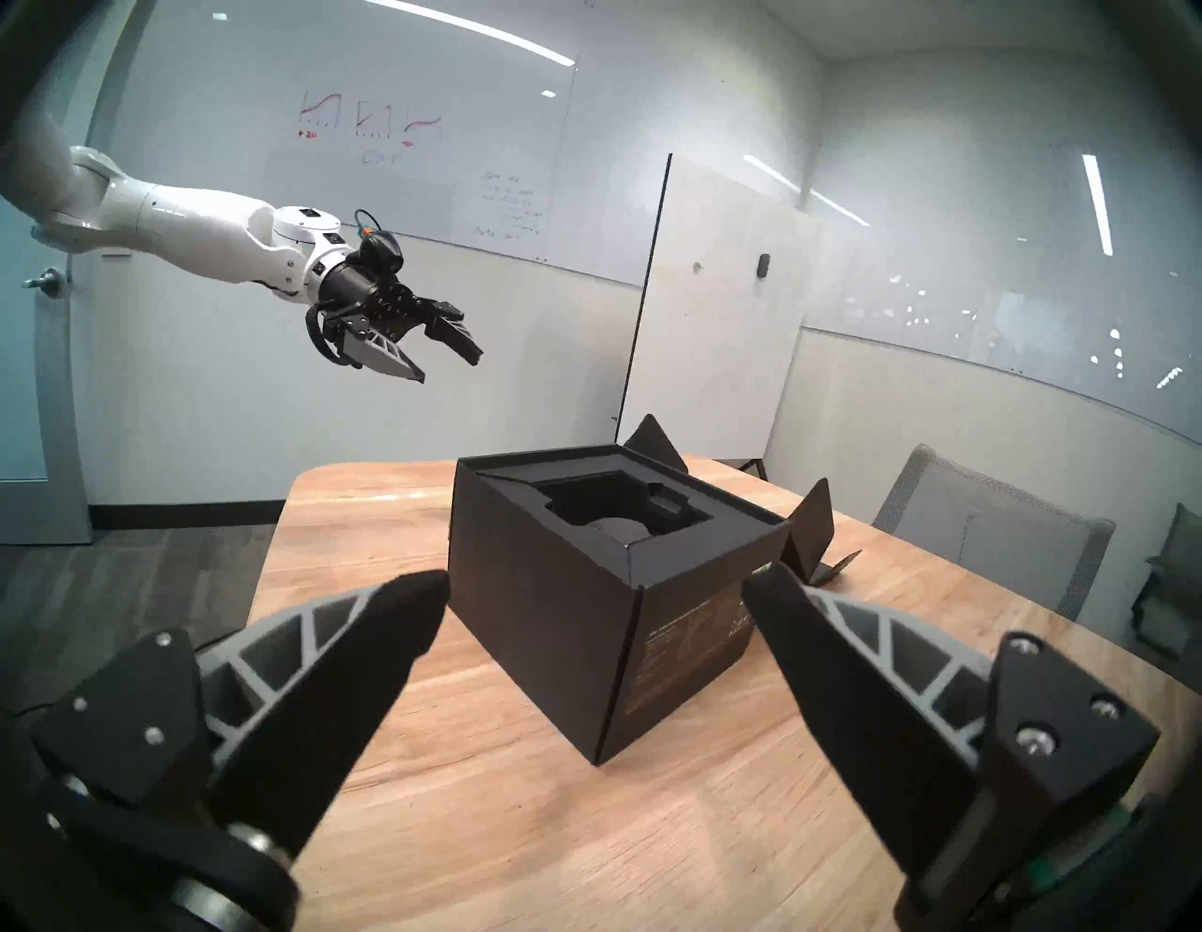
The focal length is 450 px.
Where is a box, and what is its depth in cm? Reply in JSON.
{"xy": [598, 568], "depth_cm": 27.7}
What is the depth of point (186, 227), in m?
0.40
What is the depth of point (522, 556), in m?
0.34
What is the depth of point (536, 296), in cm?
210.6
